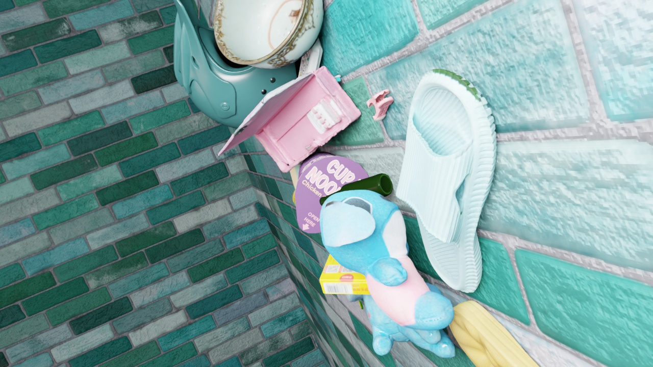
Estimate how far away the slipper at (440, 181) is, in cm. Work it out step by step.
Opposite edges: (462, 76), (437, 274)
Physical span across the view ≈ 20.0 cm
Span in the image = sqrt((462 - 437)^2 + (274 - 76)^2) = 200 px
Focal length ≈ 470 px
Distance = focal length * physical span / span in the image = 470 * 20.0 / 200 = 47.0 cm
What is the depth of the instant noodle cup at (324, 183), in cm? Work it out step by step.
Opposite edges: (359, 164), (301, 230)
Physical span across the view ≈ 14.8 cm
Span in the image = sqrt((359 - 301)^2 + (230 - 164)^2) = 88 px
Distance = focal length * physical span / span in the image = 470 * 14.8 / 88 = 79.0 cm
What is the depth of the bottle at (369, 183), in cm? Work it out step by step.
Opposite edges: (320, 198), (393, 188)
Physical span across the view ≈ 10.7 cm
Span in the image = sqrt((393 - 320)^2 + (198 - 188)^2) = 74 px
Distance = focal length * physical span / span in the image = 470 * 10.7 / 74 = 68.0 cm
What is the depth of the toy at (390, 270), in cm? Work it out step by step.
Opposite edges: (342, 192), (418, 330)
Physical span across the view ≈ 18.9 cm
Span in the image = sqrt((418 - 342)^2 + (330 - 192)^2) = 158 px
Distance = focal length * physical span / span in the image = 470 * 18.9 / 158 = 56.2 cm
